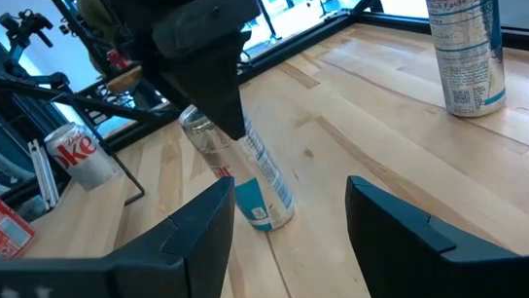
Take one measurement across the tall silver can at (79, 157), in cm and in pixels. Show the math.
Actual size ≈ 6.2 cm
Opposite edges: (66, 170), (97, 142)
Size in pixels = √((97 − 66)² + (170 − 142)²) = 42 px
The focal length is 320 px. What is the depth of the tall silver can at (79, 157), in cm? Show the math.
Distance = focal length × actual size / size in pixels = 320 × 6.2 / 42 = 47.2 cm
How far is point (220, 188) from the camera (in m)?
0.095
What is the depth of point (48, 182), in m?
0.566
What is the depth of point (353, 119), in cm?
41.0
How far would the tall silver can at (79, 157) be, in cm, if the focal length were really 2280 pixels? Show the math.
Distance = focal length × actual size / size in pixels = 2280 × 6.2 / 42 = 336.6 cm
